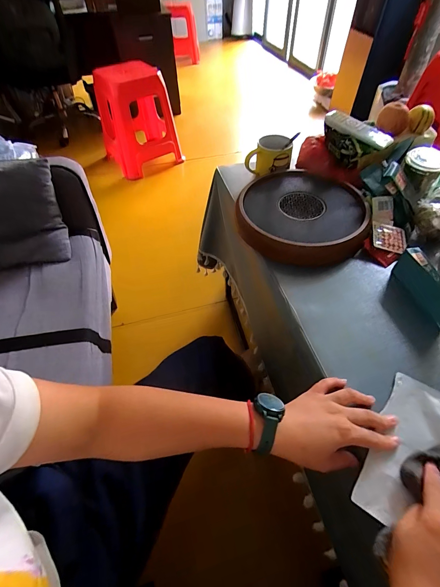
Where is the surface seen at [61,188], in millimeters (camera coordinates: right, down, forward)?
(-494, -330, 916)

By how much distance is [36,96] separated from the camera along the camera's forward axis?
203.9 centimetres

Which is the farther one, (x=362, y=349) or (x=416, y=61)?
(x=416, y=61)

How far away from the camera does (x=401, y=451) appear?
1.176 ft

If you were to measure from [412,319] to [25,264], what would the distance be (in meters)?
0.936

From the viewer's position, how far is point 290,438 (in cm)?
32.9

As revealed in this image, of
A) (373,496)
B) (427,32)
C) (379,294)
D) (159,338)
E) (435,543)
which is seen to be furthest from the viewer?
(427,32)

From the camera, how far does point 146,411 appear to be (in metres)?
0.337

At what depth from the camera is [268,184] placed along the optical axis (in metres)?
0.643

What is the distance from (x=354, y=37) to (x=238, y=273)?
220.6cm

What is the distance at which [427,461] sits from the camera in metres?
0.344

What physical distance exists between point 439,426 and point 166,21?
2.646 m

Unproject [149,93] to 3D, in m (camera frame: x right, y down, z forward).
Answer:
(-0.394, -1.128, 1.625)

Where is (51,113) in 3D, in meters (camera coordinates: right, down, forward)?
(-1.196, -1.280, 2.068)

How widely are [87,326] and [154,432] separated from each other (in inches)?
19.33

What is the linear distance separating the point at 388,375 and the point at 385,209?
34.5cm

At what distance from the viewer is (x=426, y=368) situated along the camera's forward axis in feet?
1.388

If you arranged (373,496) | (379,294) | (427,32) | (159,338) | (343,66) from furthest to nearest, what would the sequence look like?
(343,66)
(427,32)
(159,338)
(379,294)
(373,496)

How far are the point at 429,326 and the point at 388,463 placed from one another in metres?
0.228

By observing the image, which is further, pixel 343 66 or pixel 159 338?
pixel 343 66

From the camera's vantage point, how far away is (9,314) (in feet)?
2.521

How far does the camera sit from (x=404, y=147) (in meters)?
0.627

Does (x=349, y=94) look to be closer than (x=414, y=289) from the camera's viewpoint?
No
